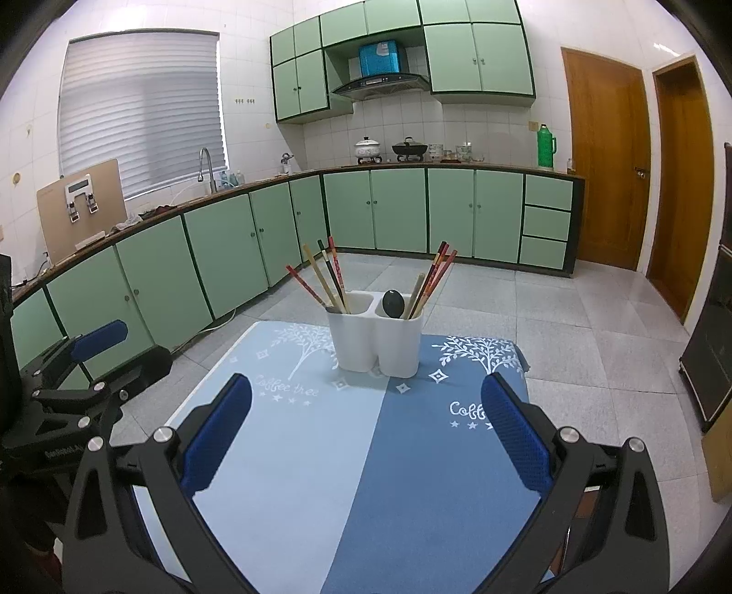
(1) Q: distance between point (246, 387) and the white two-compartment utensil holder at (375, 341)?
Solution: Best guess: 0.342 metres.
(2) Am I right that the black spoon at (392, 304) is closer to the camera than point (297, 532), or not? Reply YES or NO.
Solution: NO
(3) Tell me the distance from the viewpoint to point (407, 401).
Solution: 0.412 metres, roughly.
